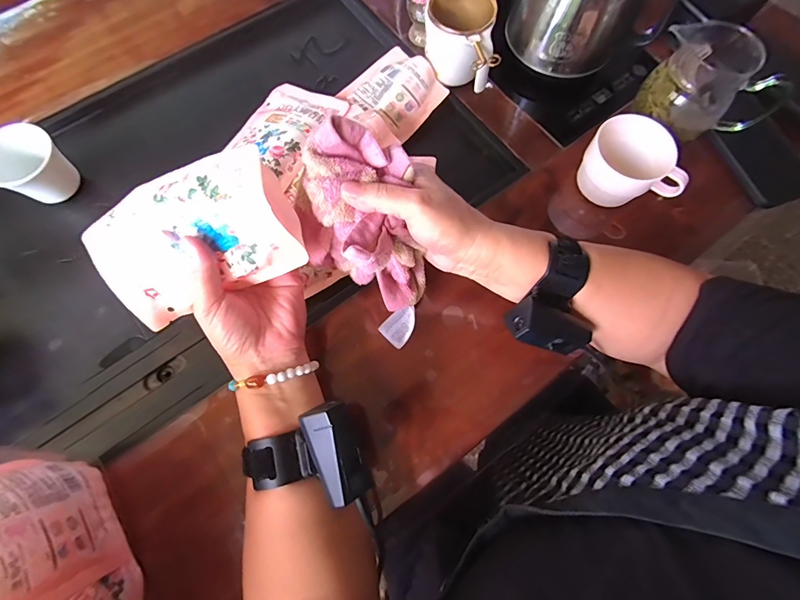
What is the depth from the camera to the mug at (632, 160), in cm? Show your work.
Edge pixels: (576, 176), (688, 176)
Real span across the view: about 11.7 cm
Apparent span = 688 - 576 = 112 px
Focal length: about 370 px
Depth = focal length * real span / apparent span = 370 * 11.7 / 112 = 38.7 cm
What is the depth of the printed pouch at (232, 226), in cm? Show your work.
Edge pixels: (103, 281), (288, 199)
Real span across the view: about 16.1 cm
Apparent span = sqrt((288 - 103)^2 + (281 - 199)^2) = 202 px
Depth = focal length * real span / apparent span = 370 * 16.1 / 202 = 29.5 cm
